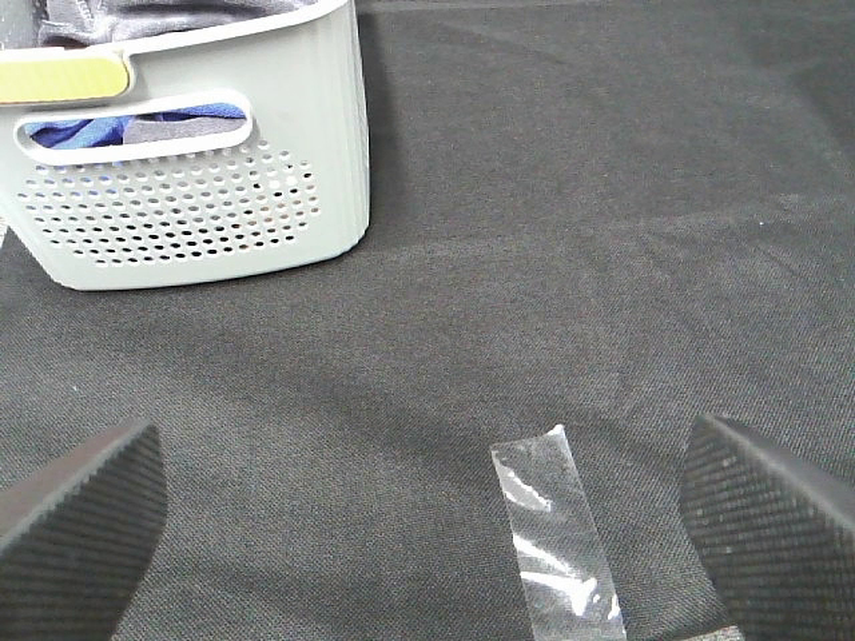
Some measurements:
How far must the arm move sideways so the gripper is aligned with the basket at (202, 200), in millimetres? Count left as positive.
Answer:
131
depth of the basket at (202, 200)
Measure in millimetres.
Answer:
402
